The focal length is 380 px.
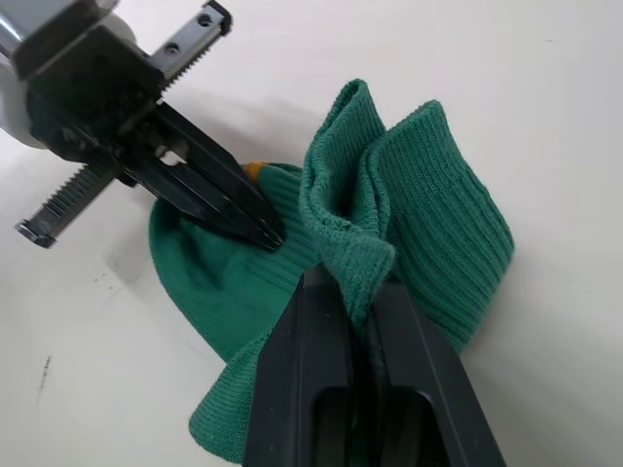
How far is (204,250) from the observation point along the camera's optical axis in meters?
0.17

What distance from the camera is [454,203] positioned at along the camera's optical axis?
0.362 feet

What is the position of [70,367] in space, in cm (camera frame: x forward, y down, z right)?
(17.9, 6.5, -11.5)

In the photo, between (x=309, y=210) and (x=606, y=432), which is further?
(x=606, y=432)

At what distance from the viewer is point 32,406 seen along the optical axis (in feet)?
0.57

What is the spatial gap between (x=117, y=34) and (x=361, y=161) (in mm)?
111

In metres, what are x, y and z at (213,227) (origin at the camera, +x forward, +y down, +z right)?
(0.156, -0.001, -0.040)

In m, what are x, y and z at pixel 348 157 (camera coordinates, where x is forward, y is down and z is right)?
(0.096, -0.018, 0.009)

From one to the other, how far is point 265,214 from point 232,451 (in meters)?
0.09

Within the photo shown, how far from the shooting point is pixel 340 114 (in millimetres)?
96

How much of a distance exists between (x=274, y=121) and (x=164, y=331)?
0.436ft

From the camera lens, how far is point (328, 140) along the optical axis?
0.09 metres

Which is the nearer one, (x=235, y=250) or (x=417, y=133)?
(x=417, y=133)

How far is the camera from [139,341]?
0.17 metres

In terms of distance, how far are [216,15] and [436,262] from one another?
0.14 metres

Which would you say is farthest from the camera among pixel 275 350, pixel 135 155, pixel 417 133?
pixel 135 155

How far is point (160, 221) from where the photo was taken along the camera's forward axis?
175mm

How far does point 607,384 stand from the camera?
116 mm

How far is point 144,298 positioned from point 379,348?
0.510ft

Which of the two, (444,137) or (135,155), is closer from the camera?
(444,137)

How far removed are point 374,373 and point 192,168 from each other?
122 millimetres

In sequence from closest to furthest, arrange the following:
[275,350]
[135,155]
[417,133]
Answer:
[275,350] → [417,133] → [135,155]

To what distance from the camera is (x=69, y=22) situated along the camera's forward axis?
11.0 cm
